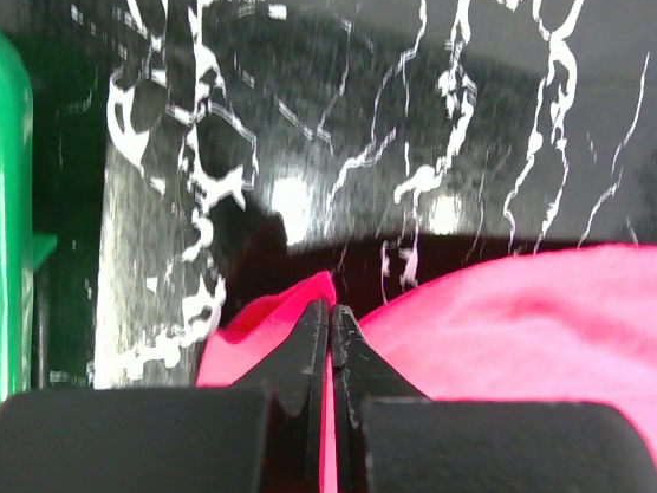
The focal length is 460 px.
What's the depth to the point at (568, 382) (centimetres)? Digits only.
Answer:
26
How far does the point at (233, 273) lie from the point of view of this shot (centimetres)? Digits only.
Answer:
19
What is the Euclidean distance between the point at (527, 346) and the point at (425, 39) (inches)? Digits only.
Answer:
6
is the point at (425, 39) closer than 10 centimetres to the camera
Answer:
no
